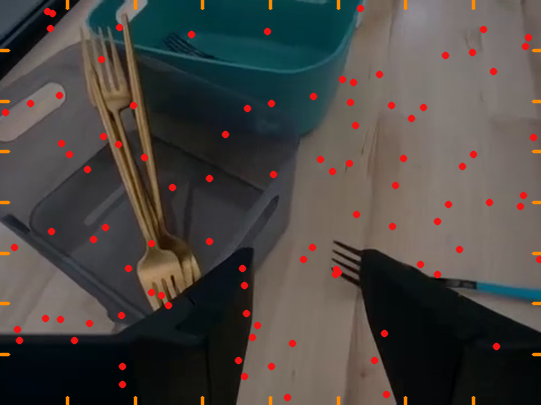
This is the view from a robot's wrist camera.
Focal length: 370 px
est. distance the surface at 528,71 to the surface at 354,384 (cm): 32.5
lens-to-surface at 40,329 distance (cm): 22.7
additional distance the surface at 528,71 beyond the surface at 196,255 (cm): 8.6
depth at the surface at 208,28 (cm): 37.8
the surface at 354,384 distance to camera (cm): 19.6
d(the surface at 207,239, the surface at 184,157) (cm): 7.9
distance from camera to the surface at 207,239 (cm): 25.3
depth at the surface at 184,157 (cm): 29.6
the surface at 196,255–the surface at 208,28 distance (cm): 25.4
